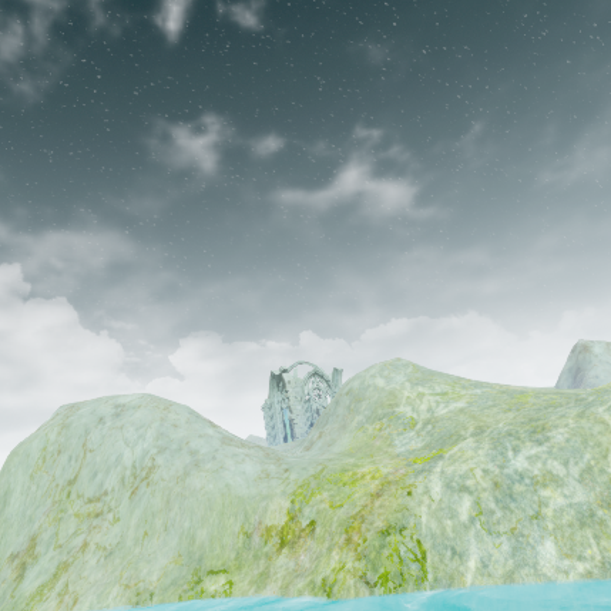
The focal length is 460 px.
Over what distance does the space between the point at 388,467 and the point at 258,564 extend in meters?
4.81

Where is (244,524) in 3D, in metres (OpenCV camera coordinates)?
(-2.02, 7.13, 14.25)

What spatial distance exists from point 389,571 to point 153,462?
34.7 feet

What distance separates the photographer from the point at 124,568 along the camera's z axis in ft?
46.2

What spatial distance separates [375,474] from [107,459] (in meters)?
11.6

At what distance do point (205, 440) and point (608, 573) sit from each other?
540 inches

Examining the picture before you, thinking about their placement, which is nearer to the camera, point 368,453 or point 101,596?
point 101,596

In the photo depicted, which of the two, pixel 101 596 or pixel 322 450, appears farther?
pixel 322 450

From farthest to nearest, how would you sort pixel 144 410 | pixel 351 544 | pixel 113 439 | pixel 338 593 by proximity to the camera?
pixel 144 410
pixel 113 439
pixel 351 544
pixel 338 593

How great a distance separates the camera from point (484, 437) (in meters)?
13.8

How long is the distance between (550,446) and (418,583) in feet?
16.4

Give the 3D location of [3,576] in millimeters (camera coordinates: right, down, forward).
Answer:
(-11415, 10343, 16099)

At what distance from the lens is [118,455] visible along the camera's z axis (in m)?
18.5

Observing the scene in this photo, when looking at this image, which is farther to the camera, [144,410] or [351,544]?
[144,410]

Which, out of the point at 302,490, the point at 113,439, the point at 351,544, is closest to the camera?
the point at 351,544

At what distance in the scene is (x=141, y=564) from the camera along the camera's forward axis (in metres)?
14.0

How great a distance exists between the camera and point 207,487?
15.8 m

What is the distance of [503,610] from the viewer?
31.1 ft

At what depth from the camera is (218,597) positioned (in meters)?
12.4

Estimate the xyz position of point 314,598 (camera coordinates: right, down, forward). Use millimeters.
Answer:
(155, 7259, 10982)

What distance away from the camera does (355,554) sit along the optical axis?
1140 cm

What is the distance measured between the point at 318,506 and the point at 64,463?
12.5 metres

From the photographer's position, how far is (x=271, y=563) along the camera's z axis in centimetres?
1287
